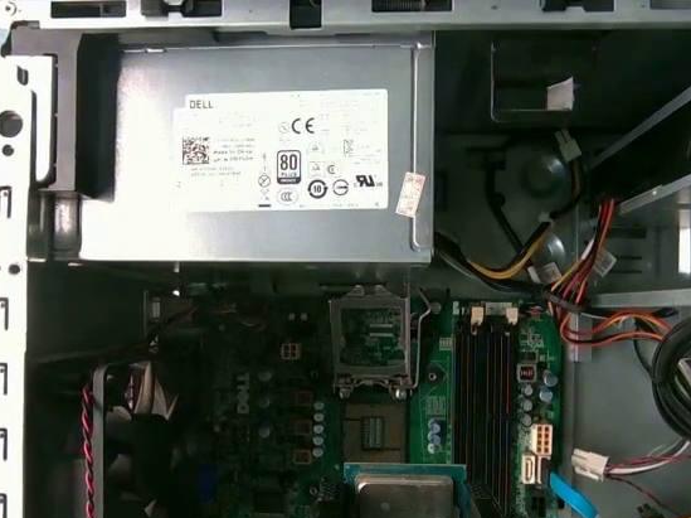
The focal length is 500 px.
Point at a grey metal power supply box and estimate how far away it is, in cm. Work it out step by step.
Location: (264, 150)
Opposite edges: (114, 149), (431, 152)
Size in the image = √((431 − 114)² + (152 − 149)²) = 317 px
Physical size ≈ 11.5 cm
Depth = focal length × physical size / size in the image = 500 × 11.5 / 317 = 18.1 cm
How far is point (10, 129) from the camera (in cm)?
16.8
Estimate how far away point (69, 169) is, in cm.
17.0
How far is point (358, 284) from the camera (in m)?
0.310
